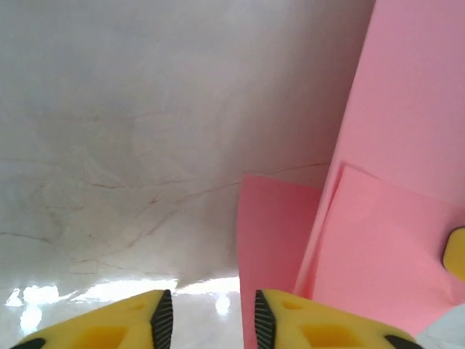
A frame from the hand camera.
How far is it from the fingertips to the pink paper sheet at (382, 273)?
6.3 cm
